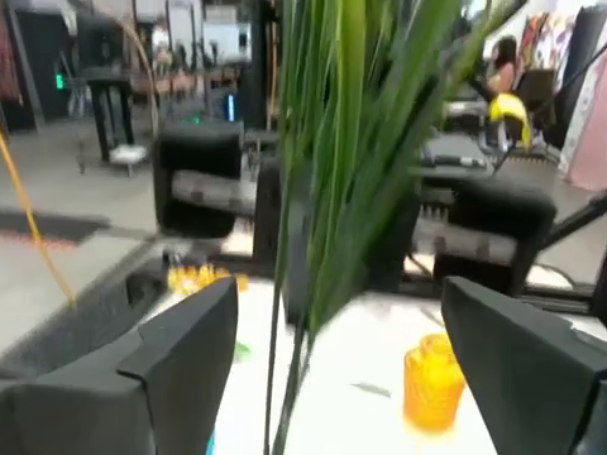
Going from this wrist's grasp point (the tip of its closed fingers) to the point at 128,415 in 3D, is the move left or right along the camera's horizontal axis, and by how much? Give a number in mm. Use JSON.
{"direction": "left", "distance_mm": 34}

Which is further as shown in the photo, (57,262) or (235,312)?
(57,262)

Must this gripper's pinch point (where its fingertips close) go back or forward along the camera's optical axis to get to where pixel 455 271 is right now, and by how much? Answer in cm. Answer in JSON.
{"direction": "forward", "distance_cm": 10.3}

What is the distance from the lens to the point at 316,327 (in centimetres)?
13.2

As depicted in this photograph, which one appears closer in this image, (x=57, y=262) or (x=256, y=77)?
(x=256, y=77)

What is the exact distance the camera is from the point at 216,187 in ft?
0.69

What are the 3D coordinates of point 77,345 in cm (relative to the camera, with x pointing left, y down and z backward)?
(55.7, 29.2, -99.9)

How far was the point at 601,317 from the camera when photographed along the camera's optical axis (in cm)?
65.0

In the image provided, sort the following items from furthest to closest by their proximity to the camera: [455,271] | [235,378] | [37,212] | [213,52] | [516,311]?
1. [213,52]
2. [37,212]
3. [235,378]
4. [455,271]
5. [516,311]

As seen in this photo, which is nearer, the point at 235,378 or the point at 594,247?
the point at 235,378

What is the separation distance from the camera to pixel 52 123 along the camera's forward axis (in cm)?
548.6

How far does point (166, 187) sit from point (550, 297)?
0.71m

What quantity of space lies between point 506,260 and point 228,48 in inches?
222.49

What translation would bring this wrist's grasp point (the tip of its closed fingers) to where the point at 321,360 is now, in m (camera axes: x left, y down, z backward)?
(-0.015, 0.165, -0.457)

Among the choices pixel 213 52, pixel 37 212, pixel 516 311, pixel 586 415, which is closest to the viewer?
pixel 586 415

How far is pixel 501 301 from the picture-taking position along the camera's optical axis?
0.288ft

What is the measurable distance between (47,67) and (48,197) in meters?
2.58

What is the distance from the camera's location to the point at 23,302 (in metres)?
2.21

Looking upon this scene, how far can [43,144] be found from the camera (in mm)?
5256

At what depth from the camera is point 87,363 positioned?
6.4 cm

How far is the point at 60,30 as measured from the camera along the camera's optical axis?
5.03m

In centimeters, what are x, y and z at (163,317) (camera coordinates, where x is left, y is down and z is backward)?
(2.8, 1.8, -8.2)

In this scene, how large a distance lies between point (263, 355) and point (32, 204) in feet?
12.12

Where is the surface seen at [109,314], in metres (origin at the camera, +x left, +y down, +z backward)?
(0.532, 0.238, -1.114)

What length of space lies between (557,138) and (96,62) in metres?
4.96

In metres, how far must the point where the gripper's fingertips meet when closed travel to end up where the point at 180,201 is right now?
0.13

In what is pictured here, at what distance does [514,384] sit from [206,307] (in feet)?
0.20
